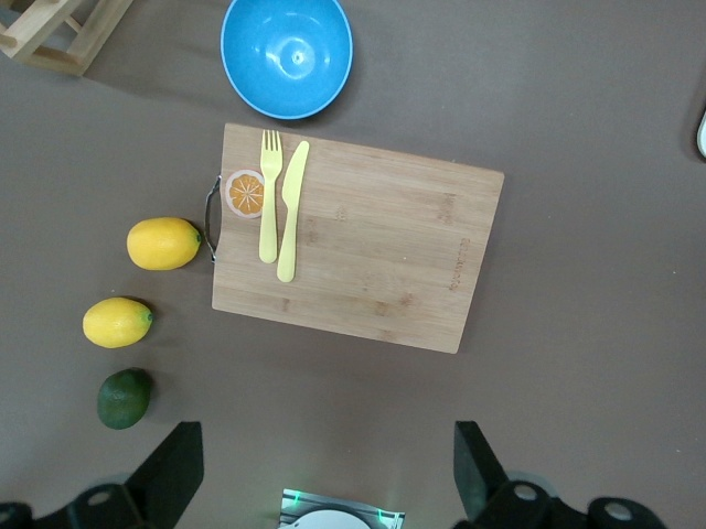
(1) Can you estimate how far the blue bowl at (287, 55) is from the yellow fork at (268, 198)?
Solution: 6.3 inches
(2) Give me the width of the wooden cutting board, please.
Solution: 12.8 inches
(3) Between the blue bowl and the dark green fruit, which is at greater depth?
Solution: The dark green fruit
